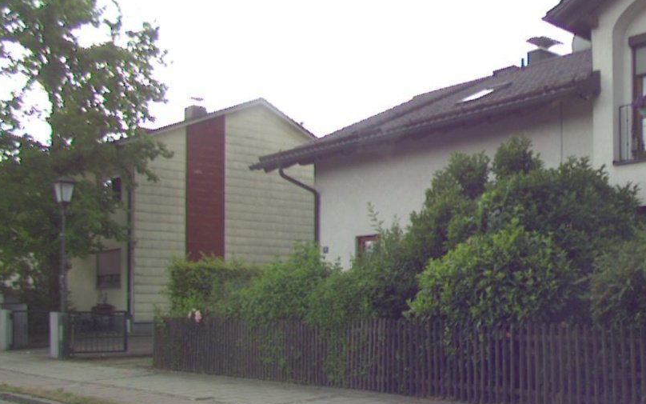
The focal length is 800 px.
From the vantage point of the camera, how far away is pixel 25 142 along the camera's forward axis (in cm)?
2825

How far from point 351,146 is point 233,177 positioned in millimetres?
14095

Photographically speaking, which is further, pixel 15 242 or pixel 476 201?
pixel 15 242

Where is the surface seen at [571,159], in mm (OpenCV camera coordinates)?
(3669, -646, 11520)

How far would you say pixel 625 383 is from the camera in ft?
25.9

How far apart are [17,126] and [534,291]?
18.3 meters

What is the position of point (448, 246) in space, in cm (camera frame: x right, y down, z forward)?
(175, 60, 1106)

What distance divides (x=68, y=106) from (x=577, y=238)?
19453mm

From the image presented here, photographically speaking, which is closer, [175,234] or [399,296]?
[399,296]

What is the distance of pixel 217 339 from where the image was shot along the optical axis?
1451 centimetres

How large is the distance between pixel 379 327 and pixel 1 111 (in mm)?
20992

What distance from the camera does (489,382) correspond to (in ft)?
31.3

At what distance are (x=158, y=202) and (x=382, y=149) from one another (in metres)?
12.9

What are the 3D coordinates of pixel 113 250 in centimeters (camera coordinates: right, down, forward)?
(-715, 174, 2989)

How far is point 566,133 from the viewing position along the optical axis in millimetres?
14087

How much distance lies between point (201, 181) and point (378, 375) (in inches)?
790

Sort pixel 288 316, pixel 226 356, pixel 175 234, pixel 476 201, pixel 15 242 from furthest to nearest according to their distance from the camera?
pixel 175 234
pixel 15 242
pixel 226 356
pixel 288 316
pixel 476 201

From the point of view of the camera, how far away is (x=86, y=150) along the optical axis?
1013 inches

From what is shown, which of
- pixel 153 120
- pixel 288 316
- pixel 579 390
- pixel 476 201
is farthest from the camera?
pixel 153 120

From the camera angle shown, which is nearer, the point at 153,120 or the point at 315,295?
the point at 315,295

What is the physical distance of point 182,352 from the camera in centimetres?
1561

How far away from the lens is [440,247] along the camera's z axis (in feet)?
37.4

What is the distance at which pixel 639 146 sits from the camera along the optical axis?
12.9 m
